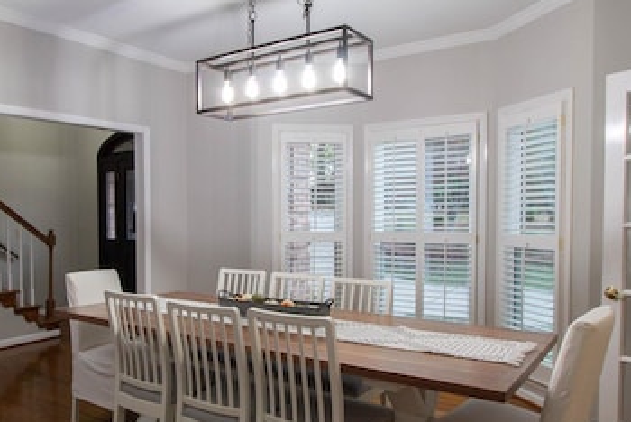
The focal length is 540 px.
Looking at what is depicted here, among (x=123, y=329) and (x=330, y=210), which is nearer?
(x=123, y=329)

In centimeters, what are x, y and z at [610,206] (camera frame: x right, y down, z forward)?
(158, -1, 315)

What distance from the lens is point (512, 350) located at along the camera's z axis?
7.79ft

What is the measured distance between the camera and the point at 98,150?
6.66 meters

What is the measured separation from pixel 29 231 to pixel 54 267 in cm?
65

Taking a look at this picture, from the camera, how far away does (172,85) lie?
489 cm

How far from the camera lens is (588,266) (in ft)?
11.5

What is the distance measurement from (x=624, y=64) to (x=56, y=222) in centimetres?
575

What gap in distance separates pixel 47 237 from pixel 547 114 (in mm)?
4999

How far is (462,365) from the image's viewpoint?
2.14 m

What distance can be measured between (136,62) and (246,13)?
4.17 ft

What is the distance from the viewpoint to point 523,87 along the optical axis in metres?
4.05

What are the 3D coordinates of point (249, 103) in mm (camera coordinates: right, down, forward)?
(-343, -537, 2730)

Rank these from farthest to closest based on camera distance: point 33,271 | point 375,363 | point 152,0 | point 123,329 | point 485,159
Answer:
1. point 33,271
2. point 485,159
3. point 152,0
4. point 123,329
5. point 375,363

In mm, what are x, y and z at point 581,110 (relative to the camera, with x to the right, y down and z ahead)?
(1595, -600, 3546)

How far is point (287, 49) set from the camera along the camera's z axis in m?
2.59

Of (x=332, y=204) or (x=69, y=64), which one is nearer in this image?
(x=69, y=64)

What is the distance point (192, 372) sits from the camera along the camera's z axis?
2.42m

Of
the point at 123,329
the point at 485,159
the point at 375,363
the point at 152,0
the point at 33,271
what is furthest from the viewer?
the point at 33,271

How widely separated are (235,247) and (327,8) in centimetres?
228

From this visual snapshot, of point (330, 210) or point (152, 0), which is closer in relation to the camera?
point (152, 0)

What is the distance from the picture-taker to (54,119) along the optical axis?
3891 millimetres

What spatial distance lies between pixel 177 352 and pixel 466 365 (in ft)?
4.07
